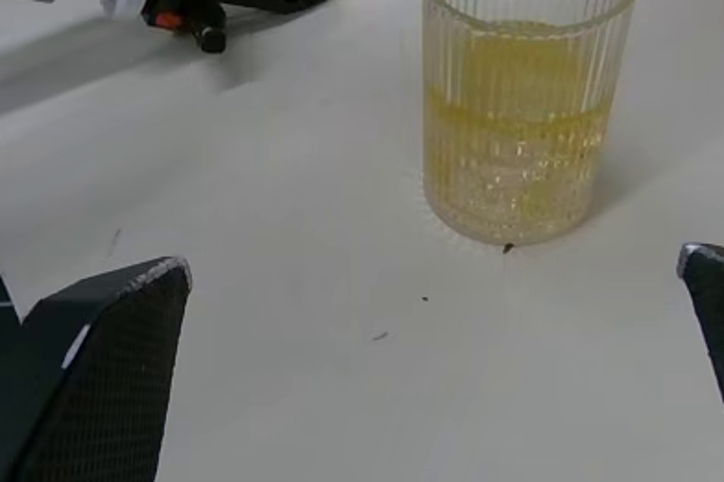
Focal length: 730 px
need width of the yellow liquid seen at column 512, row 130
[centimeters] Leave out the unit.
6.4
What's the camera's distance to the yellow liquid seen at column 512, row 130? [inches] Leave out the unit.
9.7
